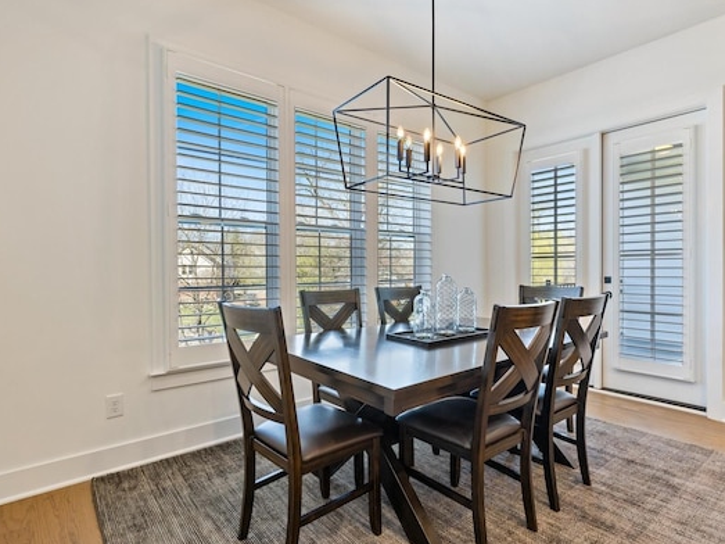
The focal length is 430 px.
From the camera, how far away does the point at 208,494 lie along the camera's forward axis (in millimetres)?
2043

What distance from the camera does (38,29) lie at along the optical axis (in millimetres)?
2075

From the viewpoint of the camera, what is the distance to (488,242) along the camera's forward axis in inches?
179

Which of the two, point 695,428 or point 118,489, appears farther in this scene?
point 695,428

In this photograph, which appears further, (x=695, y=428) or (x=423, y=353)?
(x=695, y=428)

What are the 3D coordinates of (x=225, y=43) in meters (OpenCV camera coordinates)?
(-0.87, -1.44, 2.69)

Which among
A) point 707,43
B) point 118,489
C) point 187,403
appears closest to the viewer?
point 118,489

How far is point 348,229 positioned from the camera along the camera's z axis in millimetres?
3343

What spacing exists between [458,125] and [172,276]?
3137mm

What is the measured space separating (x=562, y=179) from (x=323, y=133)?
7.54 ft

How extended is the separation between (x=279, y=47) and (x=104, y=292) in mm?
1959

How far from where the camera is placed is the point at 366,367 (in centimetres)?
159

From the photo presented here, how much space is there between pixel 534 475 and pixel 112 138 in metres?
2.86

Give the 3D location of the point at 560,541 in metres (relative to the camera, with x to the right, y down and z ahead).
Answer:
(0.77, 1.05, 1.67)

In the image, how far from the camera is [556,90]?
399cm

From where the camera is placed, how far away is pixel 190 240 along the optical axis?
2541 mm

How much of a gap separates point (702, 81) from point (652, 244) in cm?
123

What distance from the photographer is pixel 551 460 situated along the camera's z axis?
6.11ft

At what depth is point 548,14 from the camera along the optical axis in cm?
298

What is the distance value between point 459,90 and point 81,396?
4060 millimetres

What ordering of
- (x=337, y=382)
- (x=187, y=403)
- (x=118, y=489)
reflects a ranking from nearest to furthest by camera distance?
(x=337, y=382), (x=118, y=489), (x=187, y=403)

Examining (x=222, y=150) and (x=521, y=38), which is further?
(x=521, y=38)

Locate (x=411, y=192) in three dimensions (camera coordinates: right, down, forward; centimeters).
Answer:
(44, -72, 386)
